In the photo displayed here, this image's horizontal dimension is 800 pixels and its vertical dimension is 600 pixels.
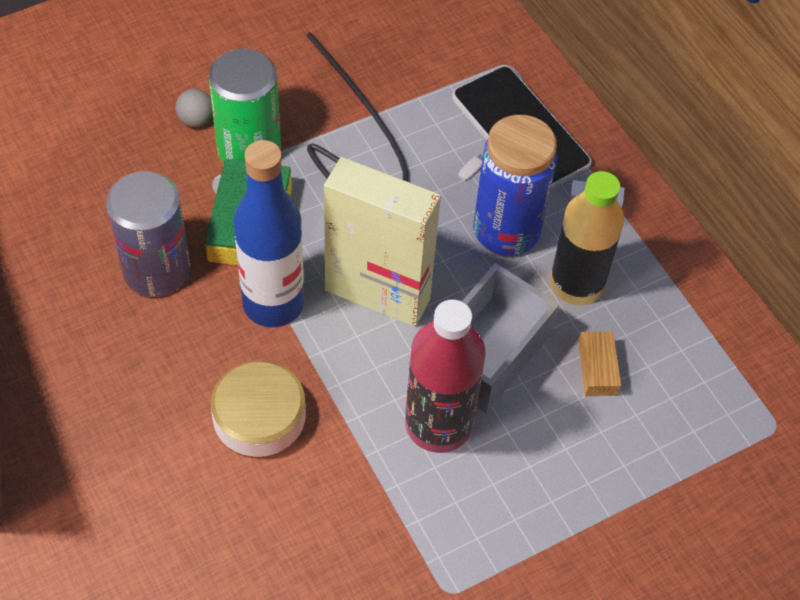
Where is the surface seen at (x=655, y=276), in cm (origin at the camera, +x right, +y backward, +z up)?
(25.4, -141.6, 2.3)

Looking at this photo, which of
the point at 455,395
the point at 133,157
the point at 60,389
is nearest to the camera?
the point at 455,395

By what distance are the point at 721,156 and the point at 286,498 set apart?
151.3 centimetres

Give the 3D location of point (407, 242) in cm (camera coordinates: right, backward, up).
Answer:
(0.7, -126.2, 5.1)

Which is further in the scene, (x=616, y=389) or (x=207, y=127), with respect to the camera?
(x=207, y=127)

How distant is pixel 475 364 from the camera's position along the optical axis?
119.4 centimetres

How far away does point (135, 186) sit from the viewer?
1.300 m

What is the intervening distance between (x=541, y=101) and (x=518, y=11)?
0.131 m

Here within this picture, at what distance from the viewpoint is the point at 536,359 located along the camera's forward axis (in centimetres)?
136.1

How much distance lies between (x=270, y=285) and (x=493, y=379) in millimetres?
221

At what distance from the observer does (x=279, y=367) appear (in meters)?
1.306

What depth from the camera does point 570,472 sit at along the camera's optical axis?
1299 mm

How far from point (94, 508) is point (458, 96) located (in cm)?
58.1

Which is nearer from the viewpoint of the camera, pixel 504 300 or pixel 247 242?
pixel 247 242

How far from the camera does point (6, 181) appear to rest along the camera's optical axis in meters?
1.448

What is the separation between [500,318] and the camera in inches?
54.32

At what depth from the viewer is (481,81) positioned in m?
1.531
